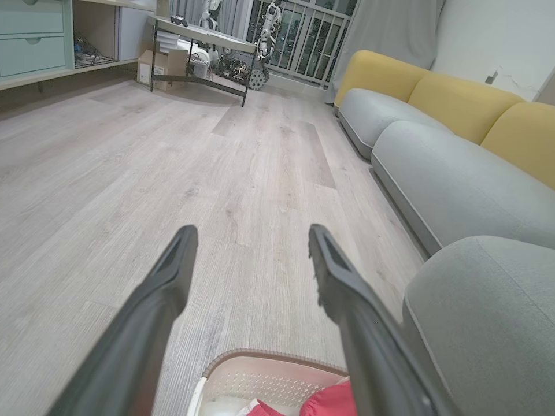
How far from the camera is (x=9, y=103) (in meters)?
1.242

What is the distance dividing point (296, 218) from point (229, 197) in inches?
10.83

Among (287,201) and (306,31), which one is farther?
(306,31)

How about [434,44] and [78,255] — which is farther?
[434,44]

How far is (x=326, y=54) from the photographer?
3.645m

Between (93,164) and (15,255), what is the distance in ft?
1.614

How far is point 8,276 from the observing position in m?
0.578

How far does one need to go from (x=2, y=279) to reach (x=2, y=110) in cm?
108.8

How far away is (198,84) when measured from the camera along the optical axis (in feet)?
8.350

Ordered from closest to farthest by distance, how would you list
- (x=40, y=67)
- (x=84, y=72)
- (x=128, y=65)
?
(x=40, y=67) < (x=84, y=72) < (x=128, y=65)

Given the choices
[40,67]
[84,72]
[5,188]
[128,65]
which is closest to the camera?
[5,188]

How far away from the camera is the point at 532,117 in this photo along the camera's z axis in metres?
1.483

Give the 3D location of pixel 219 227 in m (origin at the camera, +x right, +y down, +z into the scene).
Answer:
(-0.194, 0.063, 0.935)

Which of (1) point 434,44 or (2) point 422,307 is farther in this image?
(1) point 434,44

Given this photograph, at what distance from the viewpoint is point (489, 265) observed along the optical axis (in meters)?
0.565

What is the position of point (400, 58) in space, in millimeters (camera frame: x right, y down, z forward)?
(1413, -1729, 3227)

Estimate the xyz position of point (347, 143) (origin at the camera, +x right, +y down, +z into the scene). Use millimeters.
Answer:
(548, -518, 2266)

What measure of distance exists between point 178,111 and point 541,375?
1917 millimetres

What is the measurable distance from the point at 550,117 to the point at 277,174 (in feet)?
4.527

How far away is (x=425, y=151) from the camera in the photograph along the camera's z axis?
1.317 m

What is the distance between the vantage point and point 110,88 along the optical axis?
5.929ft

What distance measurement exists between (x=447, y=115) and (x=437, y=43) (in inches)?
63.09

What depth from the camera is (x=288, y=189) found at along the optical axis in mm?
1305
